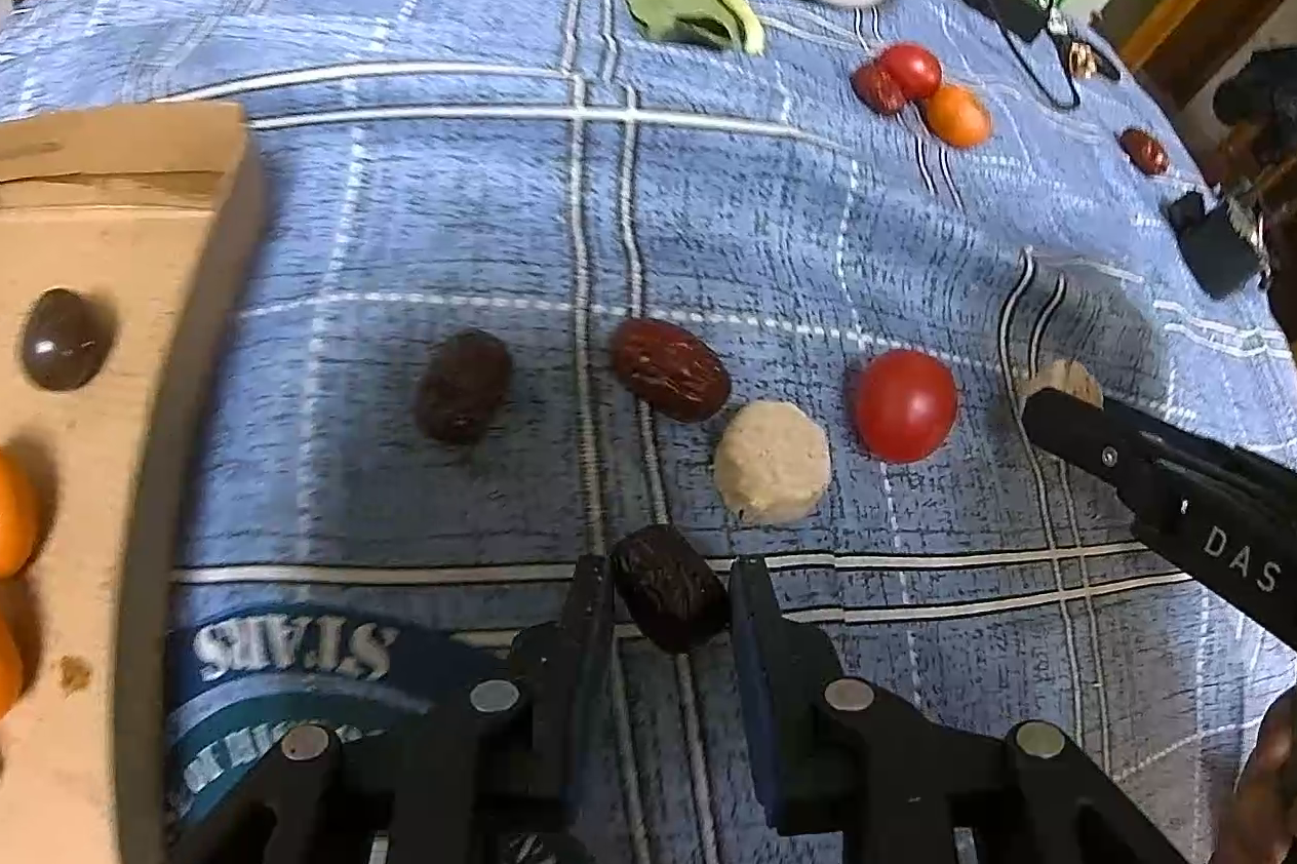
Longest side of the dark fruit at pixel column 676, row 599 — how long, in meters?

It's 0.025 meters long.

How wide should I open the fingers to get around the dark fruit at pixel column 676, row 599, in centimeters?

Around 1.8 centimeters across.

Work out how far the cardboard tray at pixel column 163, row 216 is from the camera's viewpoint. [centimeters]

13.8 centimeters from the camera.

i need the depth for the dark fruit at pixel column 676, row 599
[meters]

I'd estimate 0.114 meters.

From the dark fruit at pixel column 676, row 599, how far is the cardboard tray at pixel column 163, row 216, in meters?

My estimate is 0.183 meters.

